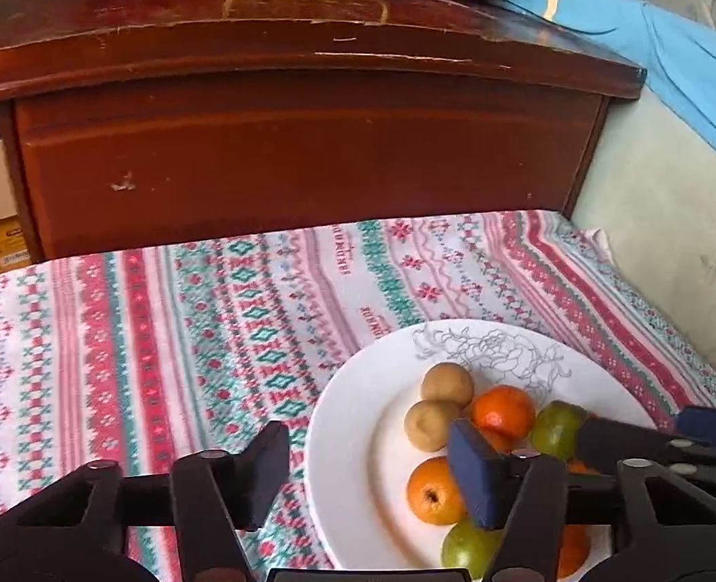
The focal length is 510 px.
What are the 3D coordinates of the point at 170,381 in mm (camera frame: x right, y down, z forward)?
(-102, 48, 260)

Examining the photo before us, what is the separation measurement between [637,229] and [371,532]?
13.62 inches

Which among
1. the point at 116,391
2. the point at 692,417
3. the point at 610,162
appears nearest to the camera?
the point at 692,417

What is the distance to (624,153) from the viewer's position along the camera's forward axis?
15.65 inches

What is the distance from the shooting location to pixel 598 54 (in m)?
0.347

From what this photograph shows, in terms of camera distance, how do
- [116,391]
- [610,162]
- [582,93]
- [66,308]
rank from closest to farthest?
[116,391]
[66,308]
[582,93]
[610,162]

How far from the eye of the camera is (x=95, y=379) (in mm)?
254

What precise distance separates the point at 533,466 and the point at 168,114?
26.2 centimetres

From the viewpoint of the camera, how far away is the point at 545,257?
15.78 inches

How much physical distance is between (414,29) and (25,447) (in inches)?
12.45

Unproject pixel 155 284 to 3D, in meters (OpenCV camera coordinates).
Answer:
(-0.127, -0.005, 0.304)

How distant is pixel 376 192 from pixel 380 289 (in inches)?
2.79

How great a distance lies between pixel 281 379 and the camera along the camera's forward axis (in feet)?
0.878

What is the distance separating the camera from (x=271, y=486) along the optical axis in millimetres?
109

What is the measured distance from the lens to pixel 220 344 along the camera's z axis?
287mm

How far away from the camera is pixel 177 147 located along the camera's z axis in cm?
28.1

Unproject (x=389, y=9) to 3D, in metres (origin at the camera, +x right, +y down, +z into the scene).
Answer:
(0.021, -0.200, 0.322)

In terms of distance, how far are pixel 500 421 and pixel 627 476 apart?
0.162 metres

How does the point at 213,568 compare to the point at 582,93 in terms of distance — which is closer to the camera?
the point at 213,568

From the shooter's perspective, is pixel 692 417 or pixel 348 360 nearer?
pixel 692 417

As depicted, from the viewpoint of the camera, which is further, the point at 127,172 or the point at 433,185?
the point at 433,185

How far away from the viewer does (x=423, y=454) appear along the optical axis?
0.245 metres

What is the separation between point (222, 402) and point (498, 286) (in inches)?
8.41
